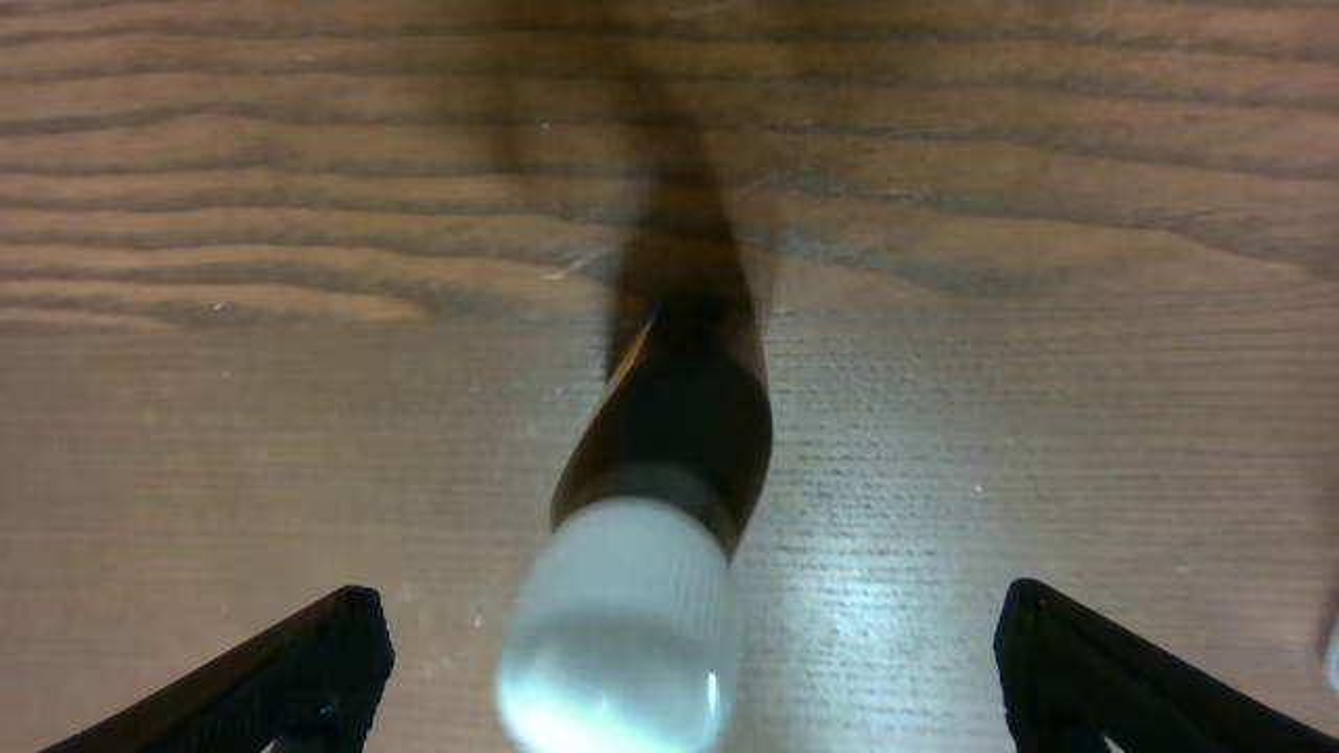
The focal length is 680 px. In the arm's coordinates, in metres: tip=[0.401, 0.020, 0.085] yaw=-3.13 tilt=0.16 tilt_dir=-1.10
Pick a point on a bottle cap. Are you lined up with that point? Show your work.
Bottle cap: pixel (620, 649)
Going straight down, the gripper lands at: (665, 618)
Error right in the picture ≈ -0.004 m
Error up in the picture ≈ 0.010 m, ignoring height (the point only appears below the landing spot because of the viewpoint)
Picture right, in the arm's axes = (cos(yaw), sin(yaw)) = (cos(-3.13), sin(-3.13)) = (-1.000, -0.012)
Picture up, in the arm's axes = (-sin(yaw), cos(yaw)) = (0.012, -1.000)
Move = error right · picture right + error up · picture up = -0.004 · (-1.000, -0.012) + 0.010 · (0.012, -1.000) = (0.004, -0.010) m
New position = tip + move = (0.401, 0.020) + (0.004, -0.010) = (0.405, 0.010) m
Length of the move = √(0.004² + (-0.010)²) = 0.011 m
Lined up (within 0.02 m)? 0.011 < 0.02, so yes
